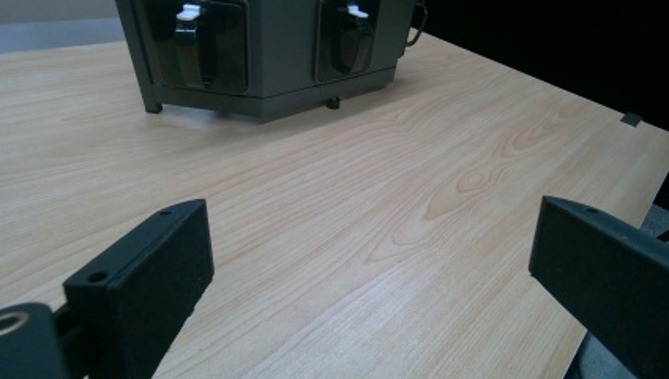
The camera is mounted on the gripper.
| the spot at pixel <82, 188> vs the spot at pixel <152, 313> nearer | spot at pixel <152, 313> |
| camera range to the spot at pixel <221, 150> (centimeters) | 35.5 |
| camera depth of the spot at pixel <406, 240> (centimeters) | 29.3 |
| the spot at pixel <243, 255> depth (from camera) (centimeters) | 25.5 |
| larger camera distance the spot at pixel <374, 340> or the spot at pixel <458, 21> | spot at pixel <458, 21> |
